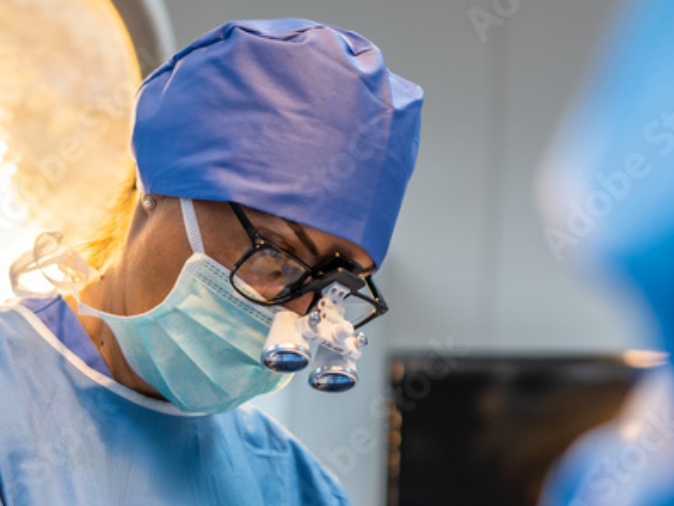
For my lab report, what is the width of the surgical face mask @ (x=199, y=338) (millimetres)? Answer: It measures about 185 mm.
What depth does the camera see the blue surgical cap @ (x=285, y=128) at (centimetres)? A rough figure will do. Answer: Looks like 171 cm.
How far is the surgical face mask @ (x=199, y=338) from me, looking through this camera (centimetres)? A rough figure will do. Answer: Approximately 175 cm.
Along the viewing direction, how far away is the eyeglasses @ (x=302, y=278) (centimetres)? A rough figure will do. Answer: Estimated at 175 cm.
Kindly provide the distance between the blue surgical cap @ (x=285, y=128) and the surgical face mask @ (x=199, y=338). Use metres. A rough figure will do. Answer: About 0.19 m apart.
